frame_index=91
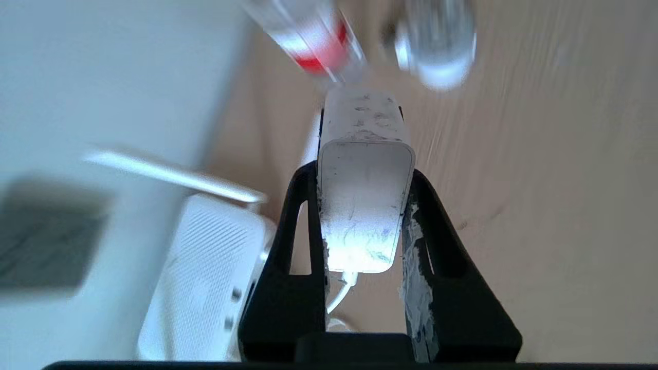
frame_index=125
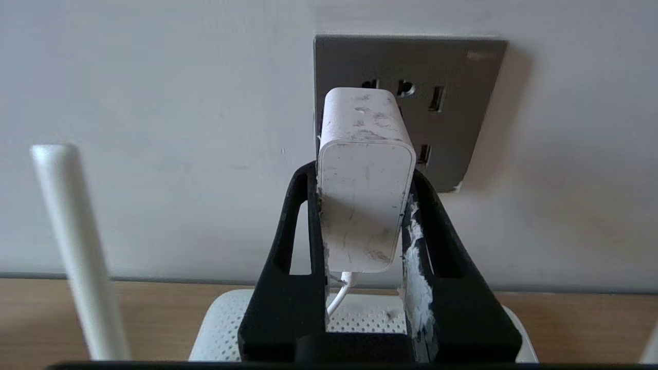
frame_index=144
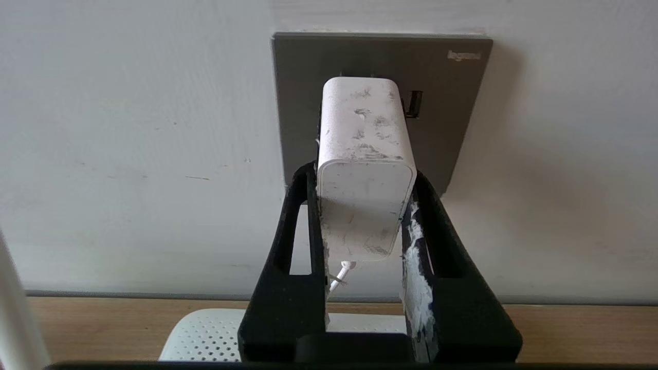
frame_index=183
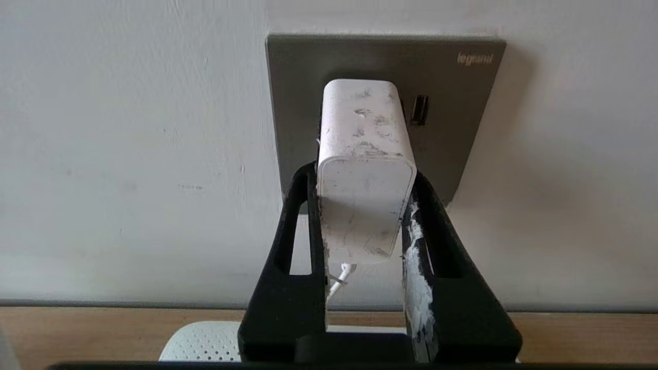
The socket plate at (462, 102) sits 14.5 cm from the camera.
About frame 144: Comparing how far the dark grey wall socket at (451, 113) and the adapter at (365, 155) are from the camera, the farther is the dark grey wall socket.
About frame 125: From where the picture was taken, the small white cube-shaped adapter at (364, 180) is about 11.0 cm away.
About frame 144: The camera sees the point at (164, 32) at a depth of 15.1 cm.
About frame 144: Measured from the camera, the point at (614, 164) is 19.5 cm away.
